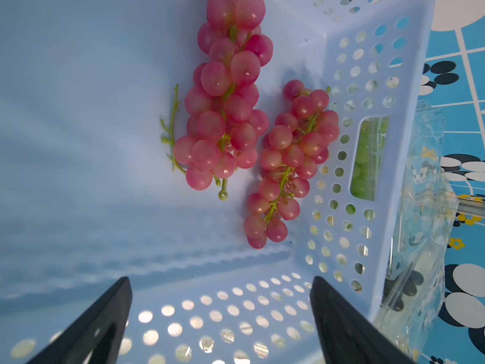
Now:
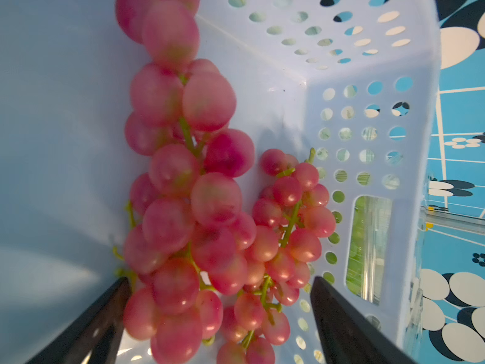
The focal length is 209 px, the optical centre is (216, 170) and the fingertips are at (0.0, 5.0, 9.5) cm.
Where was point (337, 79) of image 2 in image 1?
[351, 29]
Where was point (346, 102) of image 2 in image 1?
[357, 46]
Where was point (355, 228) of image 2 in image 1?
[361, 152]
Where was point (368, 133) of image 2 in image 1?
[373, 67]
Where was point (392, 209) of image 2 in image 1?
[388, 123]
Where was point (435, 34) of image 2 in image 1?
out of view
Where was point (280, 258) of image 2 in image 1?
[294, 151]
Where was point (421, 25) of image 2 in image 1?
out of view
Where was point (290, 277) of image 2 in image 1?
[301, 169]
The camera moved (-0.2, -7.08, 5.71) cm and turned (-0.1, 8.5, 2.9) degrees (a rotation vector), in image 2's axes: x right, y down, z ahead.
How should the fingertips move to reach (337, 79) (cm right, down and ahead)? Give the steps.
Match in image 1: (351, 29)
Lens distortion: small, but non-square pixels can throw off triangulation
Estimated depth ≈ 16.6 cm
Right of the camera ≈ 9.6 cm
Down from the camera ≈ -6.8 cm
Offset = (right, down, depth) − fingertips = (9.6, -6.8, 16.6) − (0.0, 5.0, 9.5) = (9.6, -11.8, 7.1) cm
Between the fingers? no
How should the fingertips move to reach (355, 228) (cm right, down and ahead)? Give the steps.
Match in image 1: (361, 152)
Lens distortion: small
Corrected for the turn = (361, 152) rotated by (0.1, -8.5, -2.9) degrees = (318, 147)
Parallax in y = 147 − 228 = -81 px
Pixels from centre = 147 − 170 = -23 px
Depth = (focal length × move down − pixels from centre × move ahead) ÷ parallax = (209 × (-7.08) − (-23) × 5.71) ÷ (-81) = (-1479.72 − (-131.33)) ÷ (-81) = -1348.39 ÷ (-81) = 16.6 cm
Right of the camera ≈ 11.0 cm
Down from the camera ≈ 4.4 cm
Offset = (right, down, depth) − fingertips = (11.0, 4.4, 16.6) − (0.0, 5.0, 9.5) = (11.0, -0.6, 7.1) cm
Between the fingers? no
